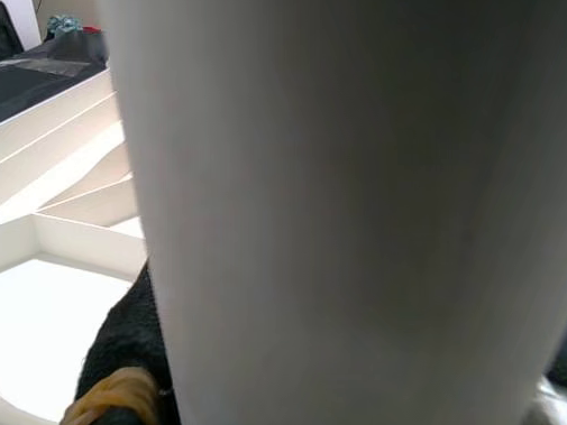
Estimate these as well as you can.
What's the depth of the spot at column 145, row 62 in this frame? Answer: 5cm.
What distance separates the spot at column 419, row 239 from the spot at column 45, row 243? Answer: 28cm.
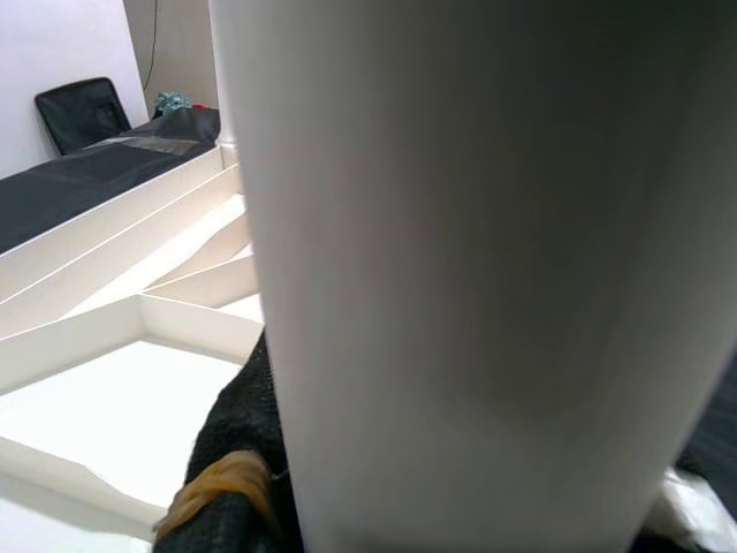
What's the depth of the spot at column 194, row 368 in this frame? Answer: 25cm.
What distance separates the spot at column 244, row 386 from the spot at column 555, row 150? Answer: 5cm.
